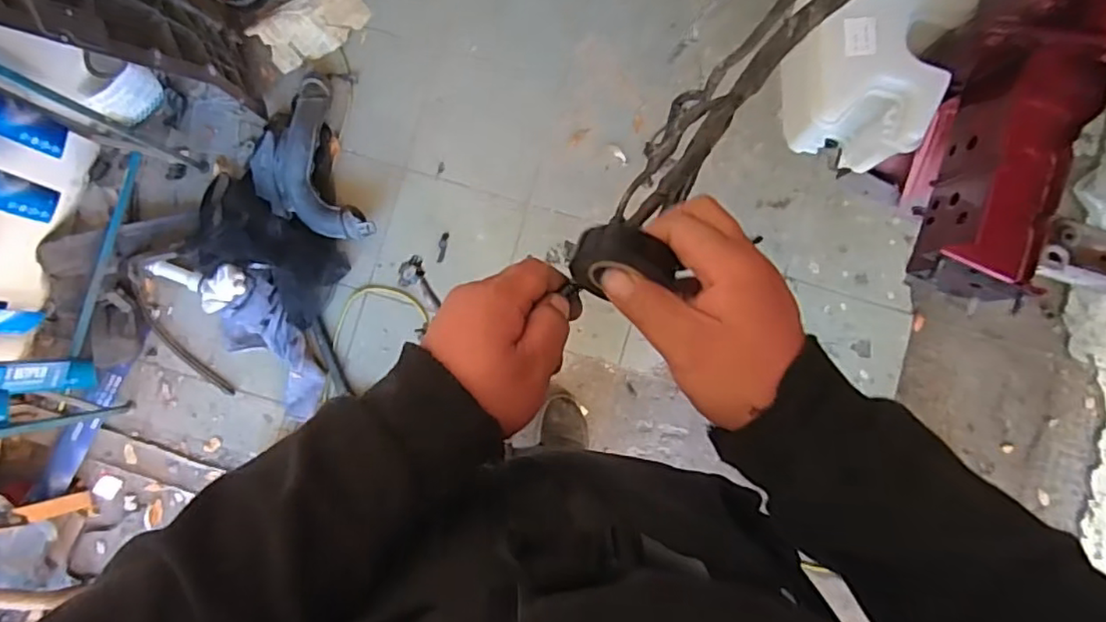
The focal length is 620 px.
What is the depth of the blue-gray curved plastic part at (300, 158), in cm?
140.9
